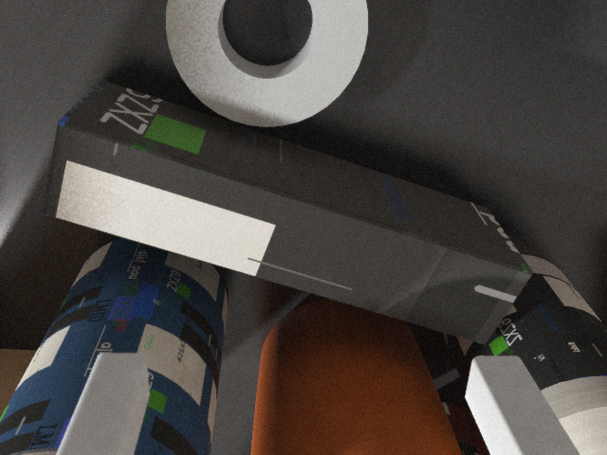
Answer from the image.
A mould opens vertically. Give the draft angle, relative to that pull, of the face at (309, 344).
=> about 3 degrees
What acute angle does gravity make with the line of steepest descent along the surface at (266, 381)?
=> about 3 degrees
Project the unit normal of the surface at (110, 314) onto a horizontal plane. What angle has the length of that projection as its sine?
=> about 90 degrees
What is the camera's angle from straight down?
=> about 28 degrees
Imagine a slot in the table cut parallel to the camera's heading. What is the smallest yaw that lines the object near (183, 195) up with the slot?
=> about 65 degrees
